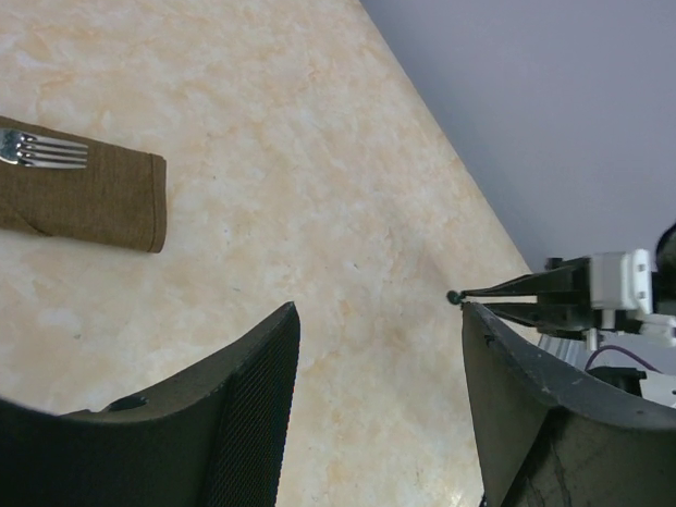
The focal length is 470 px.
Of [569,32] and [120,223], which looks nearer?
[120,223]

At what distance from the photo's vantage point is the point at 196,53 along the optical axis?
50.3 cm

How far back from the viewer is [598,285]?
1.140 feet

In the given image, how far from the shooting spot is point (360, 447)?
0.449 metres

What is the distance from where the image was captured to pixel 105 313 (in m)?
0.353

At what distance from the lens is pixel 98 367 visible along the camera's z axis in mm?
337

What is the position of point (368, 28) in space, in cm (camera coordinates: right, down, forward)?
(5.1, -36.7, 76.4)

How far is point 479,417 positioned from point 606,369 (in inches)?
22.55

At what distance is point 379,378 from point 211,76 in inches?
14.30

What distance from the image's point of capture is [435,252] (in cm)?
65.4

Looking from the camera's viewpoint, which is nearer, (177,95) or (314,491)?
(314,491)

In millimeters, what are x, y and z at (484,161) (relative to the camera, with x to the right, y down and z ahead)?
(271, -169, 844)

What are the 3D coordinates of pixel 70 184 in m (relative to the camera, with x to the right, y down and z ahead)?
(-0.190, -0.049, 0.352)

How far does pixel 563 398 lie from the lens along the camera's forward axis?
73 mm

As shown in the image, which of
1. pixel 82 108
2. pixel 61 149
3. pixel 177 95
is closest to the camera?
pixel 61 149

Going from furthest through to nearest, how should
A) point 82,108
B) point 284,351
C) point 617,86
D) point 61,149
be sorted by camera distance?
point 617,86, point 82,108, point 61,149, point 284,351

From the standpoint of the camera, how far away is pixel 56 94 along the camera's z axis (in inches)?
15.39

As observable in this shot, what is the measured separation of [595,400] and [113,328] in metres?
0.347

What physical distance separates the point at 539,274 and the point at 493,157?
48.0 cm

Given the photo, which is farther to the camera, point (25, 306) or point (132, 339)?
point (132, 339)

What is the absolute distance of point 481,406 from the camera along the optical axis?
0.116 m

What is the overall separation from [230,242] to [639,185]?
2.173 ft

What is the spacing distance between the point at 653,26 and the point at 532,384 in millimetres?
762
